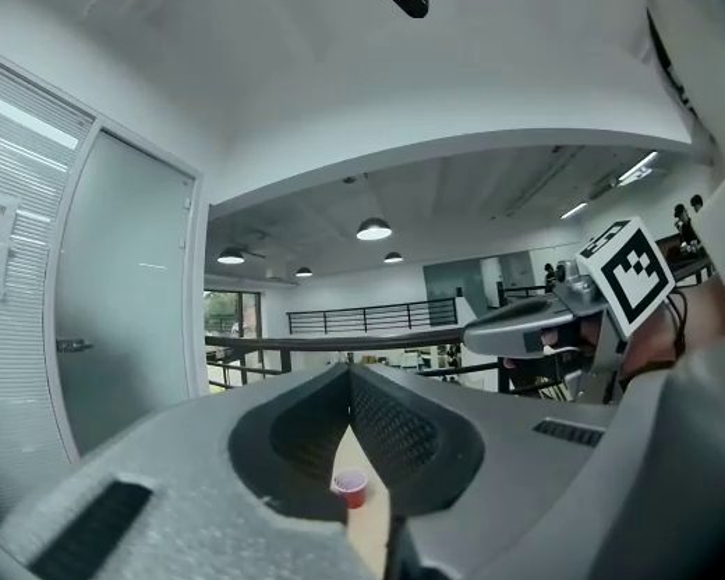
What depth does the camera see the spot at pixel (181, 342) at? Use m. Answer in a sentence. The spot at pixel (181, 342) sits 1.24 m from the camera.
The spot at pixel (328, 172) is how far from the camera? Use m. Answer in a sentence. Measured from the camera, the spot at pixel (328, 172) is 1.33 m away.
does the spot at pixel (399, 207) exceed 11 m in distance from the camera No.
is the camera less than 13 m away from the spot at pixel (247, 353) Yes.
How far is the spot at pixel (416, 142) away from the spot at pixel (328, 172)? Use m. Answer in a sentence. In the real scene, the spot at pixel (416, 142) and the spot at pixel (328, 172) are separated by 0.63 m, point to point.
Estimate the distance between the camera and the spot at pixel (478, 134). Use m. Answer in a sentence. In this image, the depth of the spot at pixel (478, 134) is roughly 1.05 m.
